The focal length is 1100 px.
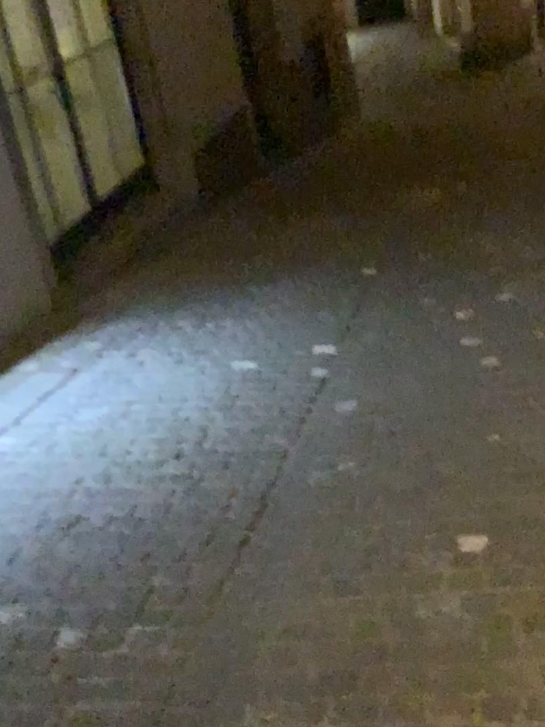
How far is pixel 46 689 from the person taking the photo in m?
2.68

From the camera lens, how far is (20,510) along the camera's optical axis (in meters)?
3.69

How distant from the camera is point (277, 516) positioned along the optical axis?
11.3 ft

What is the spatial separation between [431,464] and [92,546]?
110cm

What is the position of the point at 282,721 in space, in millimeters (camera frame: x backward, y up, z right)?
(-2413, -780, 23)

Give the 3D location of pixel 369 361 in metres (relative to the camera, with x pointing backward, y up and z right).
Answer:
(-4.69, 0.01, 0.42)

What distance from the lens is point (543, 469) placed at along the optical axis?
337 centimetres

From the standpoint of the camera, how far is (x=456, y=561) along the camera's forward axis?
294 cm

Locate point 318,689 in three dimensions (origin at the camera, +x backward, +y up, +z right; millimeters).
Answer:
(-2501, -741, 105)

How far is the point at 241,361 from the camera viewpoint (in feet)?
16.2

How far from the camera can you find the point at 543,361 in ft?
14.1

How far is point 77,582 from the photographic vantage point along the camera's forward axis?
125 inches

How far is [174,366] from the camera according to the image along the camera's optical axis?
497 cm
